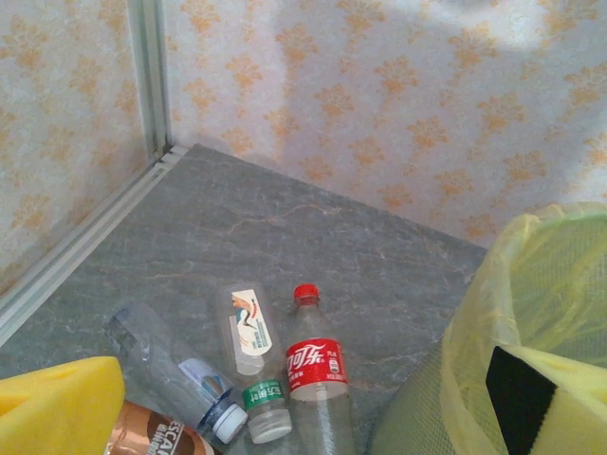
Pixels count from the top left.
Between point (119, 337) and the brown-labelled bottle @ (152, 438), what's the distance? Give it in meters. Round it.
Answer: 0.11
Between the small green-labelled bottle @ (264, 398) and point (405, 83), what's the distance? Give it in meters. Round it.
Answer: 0.42
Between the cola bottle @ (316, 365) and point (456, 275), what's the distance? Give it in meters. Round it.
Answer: 0.31
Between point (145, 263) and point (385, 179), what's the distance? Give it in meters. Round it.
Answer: 0.38
